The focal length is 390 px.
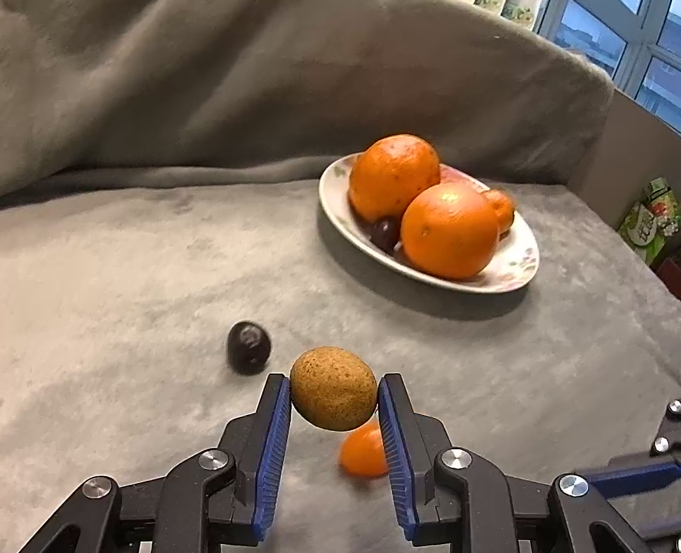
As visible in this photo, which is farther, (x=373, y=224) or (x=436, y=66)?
(x=436, y=66)

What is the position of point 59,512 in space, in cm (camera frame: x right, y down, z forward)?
(-5.7, 4.8, 5.3)

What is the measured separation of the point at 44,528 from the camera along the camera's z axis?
48mm

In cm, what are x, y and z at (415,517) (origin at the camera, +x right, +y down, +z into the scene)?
(1.5, 4.8, 6.7)

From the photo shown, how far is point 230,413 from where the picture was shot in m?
0.169

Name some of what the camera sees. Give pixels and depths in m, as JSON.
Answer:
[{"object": "plate", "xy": [517, 270], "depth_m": 0.271}, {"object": "brown kiwi", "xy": [334, 387], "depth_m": 0.114}, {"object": "blanket-covered tabletop", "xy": [55, 371], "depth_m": 0.154}, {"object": "piled oranges", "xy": [449, 230], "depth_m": 0.227}]

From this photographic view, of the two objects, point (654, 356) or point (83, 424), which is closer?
point (83, 424)

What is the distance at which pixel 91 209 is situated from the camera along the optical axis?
9.70 inches

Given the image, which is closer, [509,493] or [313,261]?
[509,493]

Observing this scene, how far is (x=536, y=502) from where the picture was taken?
0.067 metres

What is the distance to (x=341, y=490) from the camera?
151 mm

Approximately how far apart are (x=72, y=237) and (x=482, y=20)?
0.398 m

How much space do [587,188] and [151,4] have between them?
67.9cm

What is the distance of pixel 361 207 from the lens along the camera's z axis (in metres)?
0.278

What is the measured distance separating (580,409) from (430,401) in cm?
11.0

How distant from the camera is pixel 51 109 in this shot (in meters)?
0.199

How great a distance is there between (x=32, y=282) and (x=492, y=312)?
0.309 meters

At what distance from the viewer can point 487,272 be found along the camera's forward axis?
27.7 cm
